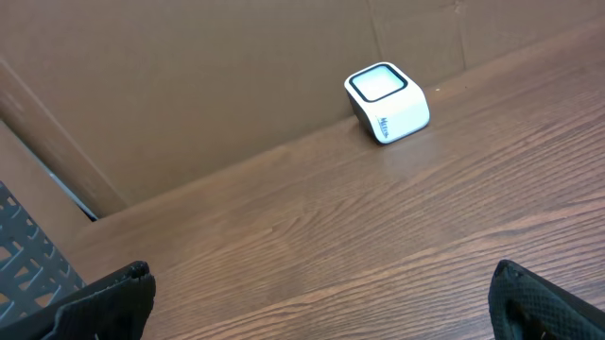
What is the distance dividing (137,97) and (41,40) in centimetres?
18.1

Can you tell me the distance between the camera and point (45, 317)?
62 millimetres

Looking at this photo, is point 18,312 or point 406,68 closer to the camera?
point 18,312

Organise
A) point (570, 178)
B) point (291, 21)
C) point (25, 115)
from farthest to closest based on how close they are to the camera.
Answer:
point (25, 115) → point (291, 21) → point (570, 178)

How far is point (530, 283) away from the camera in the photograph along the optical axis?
7.7cm

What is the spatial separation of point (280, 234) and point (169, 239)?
0.215m

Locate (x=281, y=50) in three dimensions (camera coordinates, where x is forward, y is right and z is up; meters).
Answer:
(0.563, -0.041, 0.221)

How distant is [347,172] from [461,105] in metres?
0.215

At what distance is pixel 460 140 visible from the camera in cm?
40.9

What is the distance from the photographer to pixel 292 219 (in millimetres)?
411

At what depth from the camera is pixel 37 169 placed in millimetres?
671

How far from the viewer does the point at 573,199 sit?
0.273 meters

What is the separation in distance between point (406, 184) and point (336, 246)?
119mm

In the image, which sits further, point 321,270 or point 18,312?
point 321,270

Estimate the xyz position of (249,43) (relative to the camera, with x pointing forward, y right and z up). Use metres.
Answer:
(0.557, -0.099, 0.231)

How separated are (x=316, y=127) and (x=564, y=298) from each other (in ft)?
1.931

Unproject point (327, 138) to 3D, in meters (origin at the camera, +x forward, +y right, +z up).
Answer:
(0.574, 0.045, 0.061)

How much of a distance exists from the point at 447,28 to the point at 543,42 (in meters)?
0.174

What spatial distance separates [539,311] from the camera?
73 millimetres

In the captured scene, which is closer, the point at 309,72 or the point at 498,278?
the point at 498,278

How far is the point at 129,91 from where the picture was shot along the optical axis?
600 mm

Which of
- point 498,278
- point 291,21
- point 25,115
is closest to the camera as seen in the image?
point 498,278

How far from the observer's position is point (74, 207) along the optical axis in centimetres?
72.7
